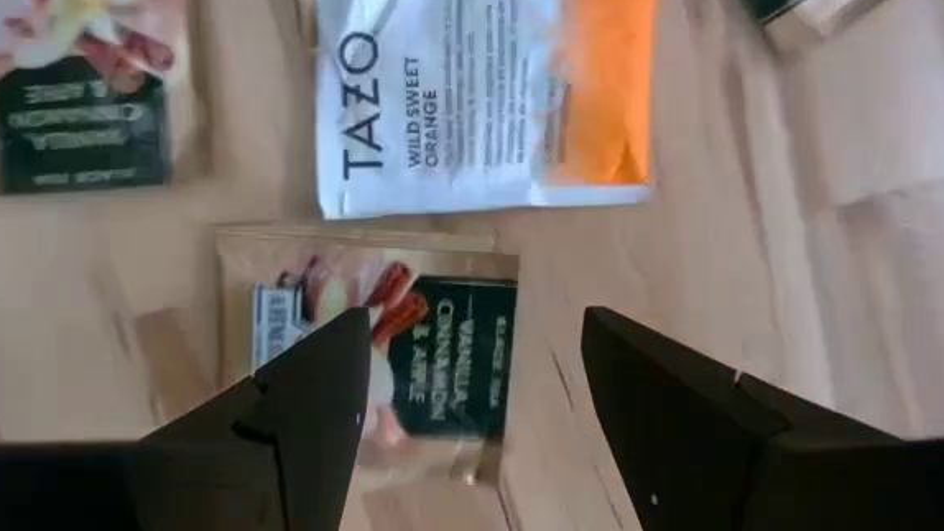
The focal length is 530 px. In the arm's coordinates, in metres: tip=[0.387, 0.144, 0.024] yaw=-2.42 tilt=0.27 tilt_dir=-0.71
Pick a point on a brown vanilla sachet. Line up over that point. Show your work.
Brown vanilla sachet: pixel (393, 359)
Going straight down, the gripper lands at: (481, 299)
Error right in the picture ≈ -0.022 m
Error up in the picture ≈ -0.015 m
Picture right, in the arm's axes = (cos(yaw), sin(yaw)) = (cos(-2.42), sin(-2.42)) = (-0.751, -0.661)
Picture up, in the arm's axes = (-sin(yaw), cos(yaw)) = (0.661, -0.751)
Move = error right × picture right + error up × picture up = -0.022 × (-0.751, -0.661) + (-0.015) × (0.661, -0.751) = (0.007, 0.026) m
New position = tip + move = (0.387, 0.144) + (0.007, 0.026) = (0.394, 0.170) m
Length of the move = √(0.007² + 0.026²) = 0.027 m
Lined up to begin with (within 0.02 m)? 0.027 ≥ 0.02, so no
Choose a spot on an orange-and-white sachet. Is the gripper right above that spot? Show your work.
Orange-and-white sachet: pixel (484, 79)
Going straight down, the gripper lands at: (481, 299)
Error right in the picture ≈ 0.000 m
Error up in the picture ≈ 0.055 m
Picture right, in the arm's axes = (cos(yaw), sin(yaw)) = (cos(-2.42), sin(-2.42)) = (-0.751, -0.661)
Picture up, in the arm's axes = (-sin(yaw), cos(yaw)) = (0.661, -0.751)
Move = error right × picture right + error up × picture up = 0.000 × (-0.751, -0.661) + 0.055 × (0.661, -0.751) = (0.036, -0.041) m
New position = tip + move = (0.387, 0.144) + (0.036, -0.041) = (0.423, 0.103) m
Length of the move = √(0.036² + (-0.041)²) = 0.055 m
Lined up (within 0.02 m)? 0.055 ≥ 0.02, so no
